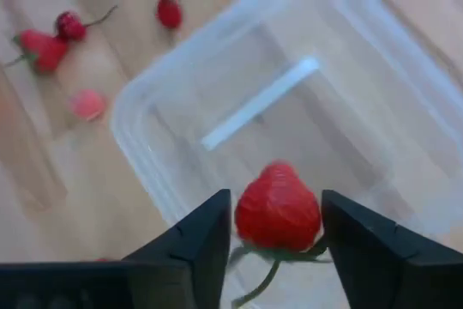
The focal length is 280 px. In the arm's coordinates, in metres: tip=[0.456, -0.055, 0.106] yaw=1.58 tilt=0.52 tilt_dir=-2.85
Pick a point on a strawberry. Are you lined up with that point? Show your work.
Strawberry: pixel (278, 209)
Where the gripper would land: (283, 203)
Error right in the image ≈ -0.001 m
Error up in the image ≈ -0.001 m
Image right, in the arm's axes = (cos(yaw), sin(yaw)) = (cos(1.58), sin(1.58)) = (-0.009, 1.000)
Image up, in the arm's axes = (-sin(yaw), cos(yaw)) = (-1.000, -0.009)
Move = error right × image right + error up × image up = -0.001 × (-0.009, 1.000) + (-0.001) × (-1.000, -0.009) = (0.001, -0.001) m
Target = tip + move = (0.456, -0.055) + (0.001, -0.001) = (0.457, -0.056) m
Distance to move = √(0.001² + (-0.001)²) = 0.001 m
Lined up (within 0.02 m)? 0.001 < 0.02, so yes
